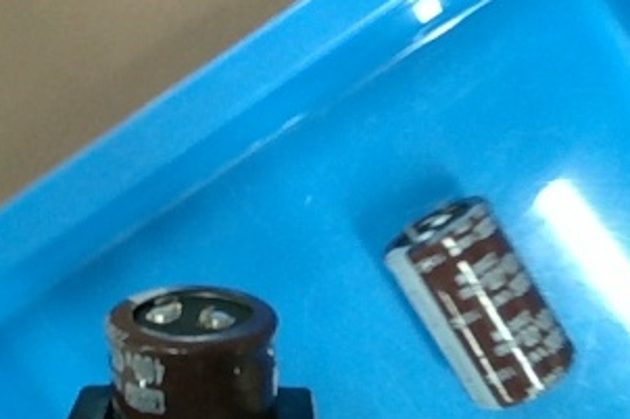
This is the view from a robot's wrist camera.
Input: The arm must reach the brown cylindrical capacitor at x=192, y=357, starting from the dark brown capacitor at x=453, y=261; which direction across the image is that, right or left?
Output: left
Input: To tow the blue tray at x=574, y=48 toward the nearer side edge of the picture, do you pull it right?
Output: yes
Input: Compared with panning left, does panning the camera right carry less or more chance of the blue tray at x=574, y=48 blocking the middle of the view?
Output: more
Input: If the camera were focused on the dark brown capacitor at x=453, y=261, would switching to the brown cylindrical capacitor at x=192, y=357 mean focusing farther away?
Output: no
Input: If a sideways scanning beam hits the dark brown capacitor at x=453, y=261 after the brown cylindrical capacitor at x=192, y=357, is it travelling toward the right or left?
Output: right
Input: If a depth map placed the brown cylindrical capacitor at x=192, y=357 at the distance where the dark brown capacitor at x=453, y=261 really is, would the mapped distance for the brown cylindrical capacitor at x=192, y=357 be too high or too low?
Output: too high
